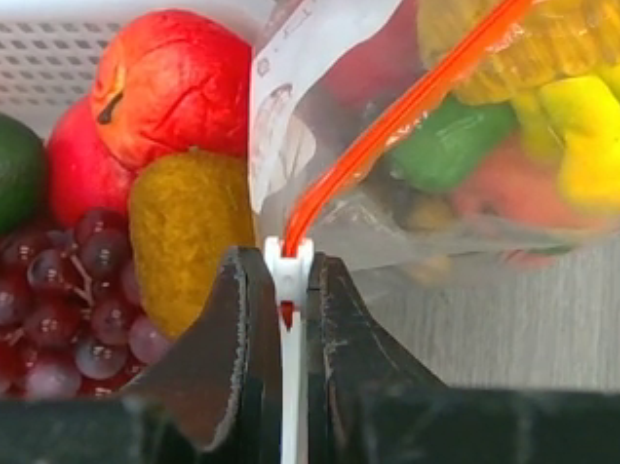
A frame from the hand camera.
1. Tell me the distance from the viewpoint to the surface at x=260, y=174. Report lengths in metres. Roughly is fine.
0.18 m
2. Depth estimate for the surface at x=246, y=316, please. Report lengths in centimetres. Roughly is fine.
11 cm
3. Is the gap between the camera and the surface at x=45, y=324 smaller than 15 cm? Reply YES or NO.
NO
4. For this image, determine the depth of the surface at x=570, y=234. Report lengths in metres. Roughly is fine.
0.22 m
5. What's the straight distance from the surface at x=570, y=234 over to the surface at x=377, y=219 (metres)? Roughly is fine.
0.07 m
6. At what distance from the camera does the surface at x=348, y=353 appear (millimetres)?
95 mm
